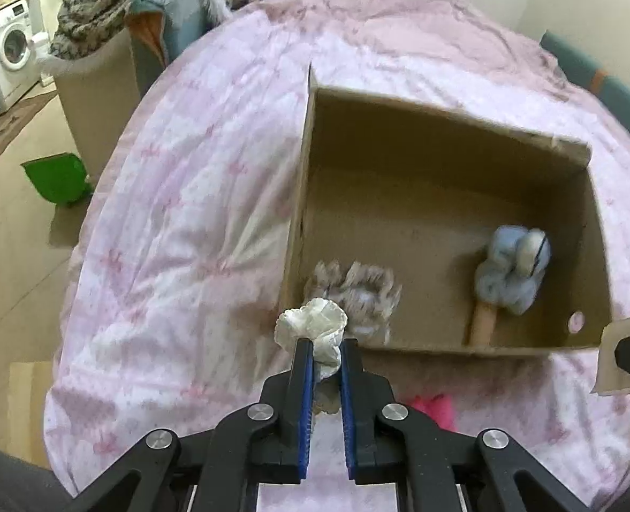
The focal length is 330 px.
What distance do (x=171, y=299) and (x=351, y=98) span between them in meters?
0.22

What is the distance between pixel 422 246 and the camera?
0.31m

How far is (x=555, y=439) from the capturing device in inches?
8.21

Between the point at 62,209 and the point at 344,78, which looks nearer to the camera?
the point at 344,78

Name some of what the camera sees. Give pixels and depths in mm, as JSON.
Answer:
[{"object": "crumpled grey-white cloth", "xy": [362, 290], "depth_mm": 280}, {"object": "cream-white crumpled cloth", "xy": [313, 322], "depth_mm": 124}, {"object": "green dustpan", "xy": [57, 178], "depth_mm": 822}, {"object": "blue plush toy", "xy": [514, 272], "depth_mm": 269}, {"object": "pink bedspread", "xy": [201, 197], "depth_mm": 337}, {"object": "open cardboard box", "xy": [437, 111], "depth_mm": 237}]

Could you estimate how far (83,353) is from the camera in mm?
228

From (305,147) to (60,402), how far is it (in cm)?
28.7

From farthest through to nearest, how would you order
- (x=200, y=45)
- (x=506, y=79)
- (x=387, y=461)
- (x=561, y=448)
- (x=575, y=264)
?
(x=506, y=79)
(x=200, y=45)
(x=575, y=264)
(x=561, y=448)
(x=387, y=461)

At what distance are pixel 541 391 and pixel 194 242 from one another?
0.37 meters

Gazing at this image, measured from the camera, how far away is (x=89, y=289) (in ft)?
0.87

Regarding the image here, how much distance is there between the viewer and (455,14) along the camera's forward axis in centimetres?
105.4

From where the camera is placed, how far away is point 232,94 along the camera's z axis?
1.448ft

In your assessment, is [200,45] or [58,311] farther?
[58,311]

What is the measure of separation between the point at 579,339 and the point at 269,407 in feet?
1.02

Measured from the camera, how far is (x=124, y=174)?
1.041 ft

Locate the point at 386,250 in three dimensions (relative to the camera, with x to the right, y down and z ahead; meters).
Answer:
(0.067, -0.005, 0.307)

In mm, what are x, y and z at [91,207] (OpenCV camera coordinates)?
(-250, -54, 304)

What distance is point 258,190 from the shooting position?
0.36 m
